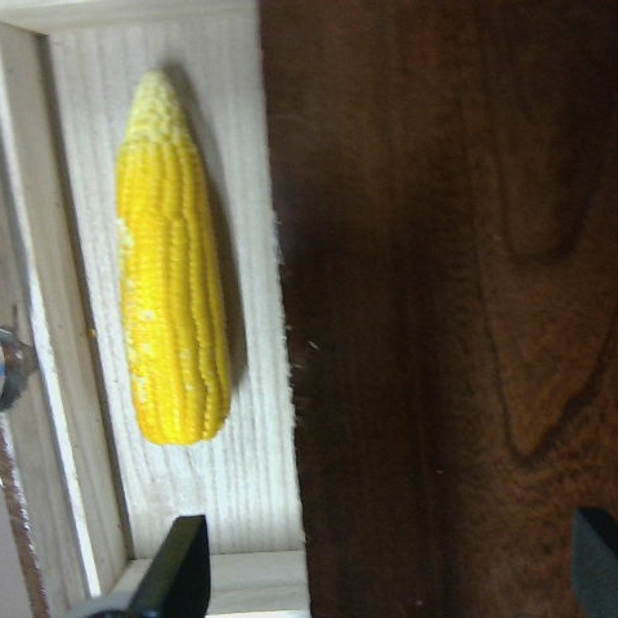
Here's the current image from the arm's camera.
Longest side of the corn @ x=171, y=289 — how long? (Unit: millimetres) 182 millimetres.
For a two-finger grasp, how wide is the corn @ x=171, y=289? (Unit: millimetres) 44 millimetres.
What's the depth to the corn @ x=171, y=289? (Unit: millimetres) 282 millimetres.
